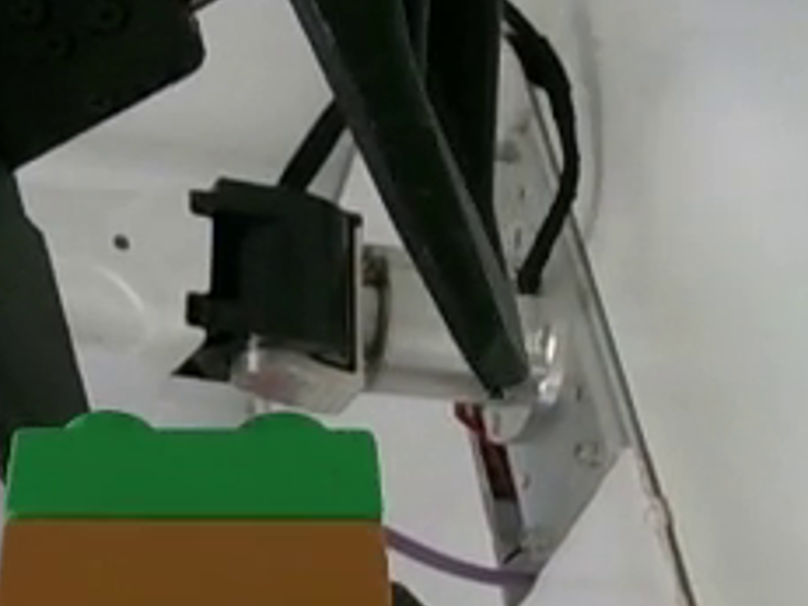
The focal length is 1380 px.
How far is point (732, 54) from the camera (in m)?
0.48
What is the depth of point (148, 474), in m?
0.12
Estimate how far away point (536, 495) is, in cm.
59.0
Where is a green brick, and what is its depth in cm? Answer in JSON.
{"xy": [281, 464], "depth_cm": 11.6}
